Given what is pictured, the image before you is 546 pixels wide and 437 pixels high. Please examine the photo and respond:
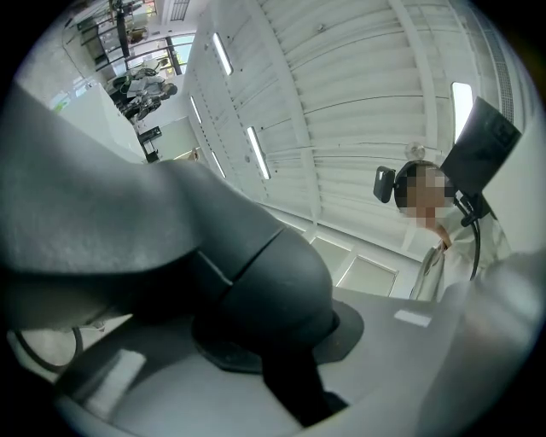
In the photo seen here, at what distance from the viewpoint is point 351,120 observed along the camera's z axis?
1.269 m

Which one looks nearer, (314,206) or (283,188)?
(314,206)

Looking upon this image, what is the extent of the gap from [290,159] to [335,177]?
3.367ft

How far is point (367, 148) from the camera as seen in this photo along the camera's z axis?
134.9 centimetres

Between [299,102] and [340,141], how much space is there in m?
0.892

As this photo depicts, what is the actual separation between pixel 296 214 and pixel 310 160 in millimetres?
1408

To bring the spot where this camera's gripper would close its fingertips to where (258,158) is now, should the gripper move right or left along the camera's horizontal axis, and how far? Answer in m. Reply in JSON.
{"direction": "left", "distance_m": 0.293}

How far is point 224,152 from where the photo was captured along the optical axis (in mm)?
4703

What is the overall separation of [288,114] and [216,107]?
3.065 metres

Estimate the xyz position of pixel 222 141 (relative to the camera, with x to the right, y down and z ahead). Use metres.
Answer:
(-1.885, -2.908, 4.323)

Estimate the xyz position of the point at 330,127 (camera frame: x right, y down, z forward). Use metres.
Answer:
(0.850, -1.298, 1.544)

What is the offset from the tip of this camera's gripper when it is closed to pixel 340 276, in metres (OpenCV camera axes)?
(1.092, 0.899, 1.690)

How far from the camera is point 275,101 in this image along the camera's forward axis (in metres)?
1.887

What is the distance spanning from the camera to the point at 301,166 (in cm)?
241.9

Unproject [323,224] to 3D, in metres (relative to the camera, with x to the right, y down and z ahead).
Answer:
(1.087, 0.141, 2.576)

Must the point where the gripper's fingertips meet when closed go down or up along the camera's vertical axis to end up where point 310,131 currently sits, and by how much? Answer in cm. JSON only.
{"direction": "up", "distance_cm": 146.0}

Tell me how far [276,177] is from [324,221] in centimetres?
164.5

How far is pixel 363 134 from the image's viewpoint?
1265mm

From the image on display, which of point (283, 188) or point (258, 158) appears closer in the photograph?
point (258, 158)

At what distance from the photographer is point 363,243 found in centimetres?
208.7

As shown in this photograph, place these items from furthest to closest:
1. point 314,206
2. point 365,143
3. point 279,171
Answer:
point 279,171 > point 314,206 > point 365,143

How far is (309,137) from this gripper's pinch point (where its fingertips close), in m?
2.342

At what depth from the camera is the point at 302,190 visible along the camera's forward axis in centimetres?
283.0

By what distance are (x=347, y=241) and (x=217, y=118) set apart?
520.9 centimetres

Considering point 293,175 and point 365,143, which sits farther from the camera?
point 293,175

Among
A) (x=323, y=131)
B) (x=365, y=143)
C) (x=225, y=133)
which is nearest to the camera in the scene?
(x=365, y=143)

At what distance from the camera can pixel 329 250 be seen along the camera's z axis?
233.5cm
